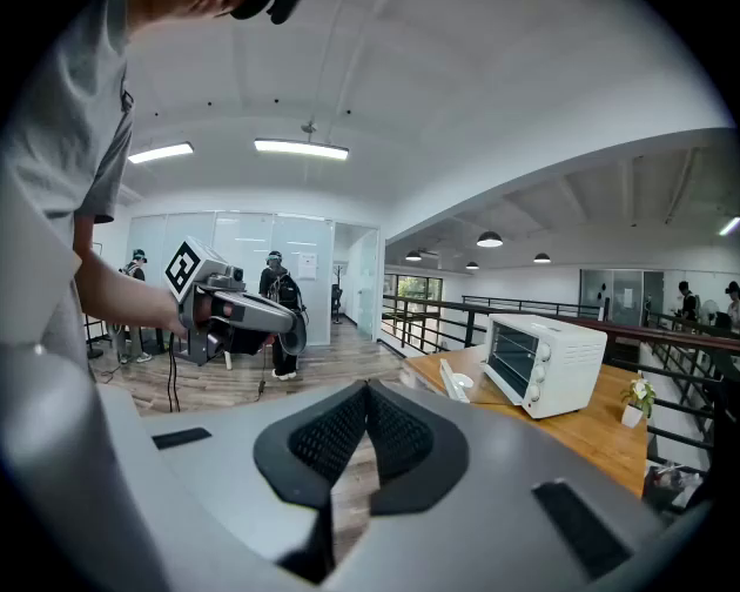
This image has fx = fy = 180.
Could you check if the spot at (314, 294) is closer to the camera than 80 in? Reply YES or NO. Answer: NO.
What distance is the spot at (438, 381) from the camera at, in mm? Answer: 678 mm.
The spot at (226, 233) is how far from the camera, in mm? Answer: 2562 mm.
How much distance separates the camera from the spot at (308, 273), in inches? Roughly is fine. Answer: 125 in.
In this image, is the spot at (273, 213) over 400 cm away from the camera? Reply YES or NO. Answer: NO.
